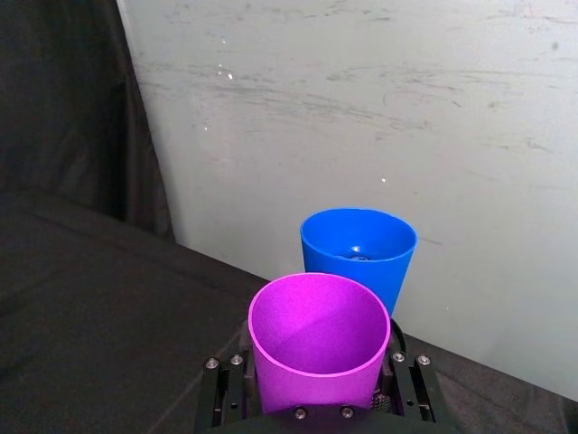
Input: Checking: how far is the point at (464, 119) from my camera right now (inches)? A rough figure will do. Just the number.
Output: 19
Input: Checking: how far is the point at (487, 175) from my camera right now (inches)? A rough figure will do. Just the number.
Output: 19
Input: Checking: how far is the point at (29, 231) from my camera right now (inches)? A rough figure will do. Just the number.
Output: 21
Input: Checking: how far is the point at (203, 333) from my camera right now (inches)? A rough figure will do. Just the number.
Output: 14
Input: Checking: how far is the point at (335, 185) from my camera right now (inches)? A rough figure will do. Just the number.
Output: 25
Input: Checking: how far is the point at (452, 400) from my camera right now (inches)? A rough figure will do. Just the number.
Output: 11
